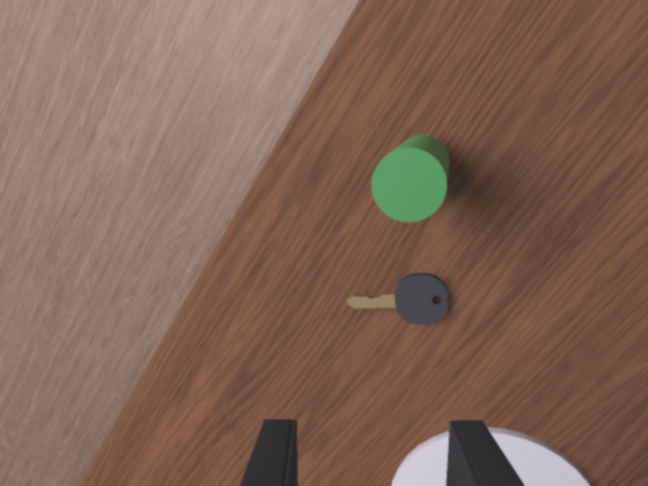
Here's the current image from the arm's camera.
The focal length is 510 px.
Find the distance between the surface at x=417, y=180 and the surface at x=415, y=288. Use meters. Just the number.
0.08

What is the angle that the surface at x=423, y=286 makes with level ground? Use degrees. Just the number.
0

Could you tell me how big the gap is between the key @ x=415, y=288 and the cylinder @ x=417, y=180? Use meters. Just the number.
0.04

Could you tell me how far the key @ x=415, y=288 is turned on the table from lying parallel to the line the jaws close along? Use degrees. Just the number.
7

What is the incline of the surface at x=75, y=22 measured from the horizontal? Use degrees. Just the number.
0

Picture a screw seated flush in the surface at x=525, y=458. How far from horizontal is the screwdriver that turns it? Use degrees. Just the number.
90

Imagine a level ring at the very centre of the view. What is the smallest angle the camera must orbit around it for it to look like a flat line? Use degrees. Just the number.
69

